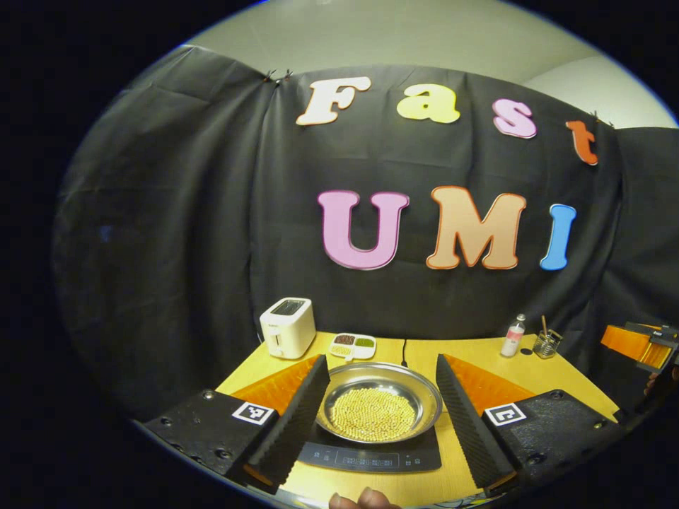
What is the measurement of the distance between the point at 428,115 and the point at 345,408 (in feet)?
3.31

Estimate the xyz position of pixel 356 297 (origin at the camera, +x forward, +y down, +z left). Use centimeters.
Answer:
(76.9, 17.1, -5.5)

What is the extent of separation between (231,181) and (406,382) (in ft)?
2.90

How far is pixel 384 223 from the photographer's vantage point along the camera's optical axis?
2.324ft

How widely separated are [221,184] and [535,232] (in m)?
1.13

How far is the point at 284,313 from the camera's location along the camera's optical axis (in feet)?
2.11

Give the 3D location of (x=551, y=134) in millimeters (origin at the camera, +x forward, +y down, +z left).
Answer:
(473, -583, -806)

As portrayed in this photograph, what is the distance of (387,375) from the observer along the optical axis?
433mm

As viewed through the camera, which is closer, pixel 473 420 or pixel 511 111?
pixel 473 420

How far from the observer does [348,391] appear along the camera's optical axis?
42.6 cm

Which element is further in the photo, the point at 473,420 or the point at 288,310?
the point at 288,310

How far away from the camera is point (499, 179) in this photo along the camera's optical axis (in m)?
0.58

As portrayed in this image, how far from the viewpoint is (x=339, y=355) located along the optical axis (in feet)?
2.14

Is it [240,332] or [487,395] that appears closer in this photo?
[487,395]

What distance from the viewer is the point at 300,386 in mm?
101

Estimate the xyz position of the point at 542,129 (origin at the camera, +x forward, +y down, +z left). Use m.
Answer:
(0.484, -0.602, -0.761)

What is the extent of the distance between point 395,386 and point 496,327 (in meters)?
0.54

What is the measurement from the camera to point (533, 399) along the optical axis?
0.149 feet

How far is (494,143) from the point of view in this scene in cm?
56.4

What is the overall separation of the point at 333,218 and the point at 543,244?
77.6 centimetres

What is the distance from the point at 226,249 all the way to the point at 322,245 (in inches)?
13.82
